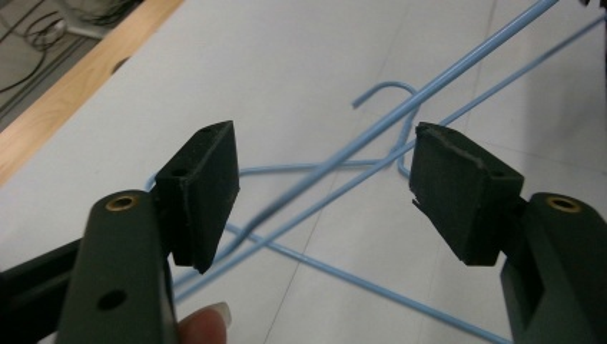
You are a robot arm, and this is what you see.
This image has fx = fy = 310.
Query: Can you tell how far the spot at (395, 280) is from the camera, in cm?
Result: Roughly 22 cm.
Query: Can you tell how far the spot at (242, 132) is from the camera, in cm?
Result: Roughly 30 cm.
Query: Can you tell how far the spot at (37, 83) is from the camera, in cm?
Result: Roughly 147 cm.
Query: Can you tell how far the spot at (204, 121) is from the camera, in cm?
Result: Roughly 31 cm.
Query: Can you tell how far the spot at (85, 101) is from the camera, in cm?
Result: Roughly 38 cm.
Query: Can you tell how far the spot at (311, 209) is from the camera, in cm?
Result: Roughly 25 cm.
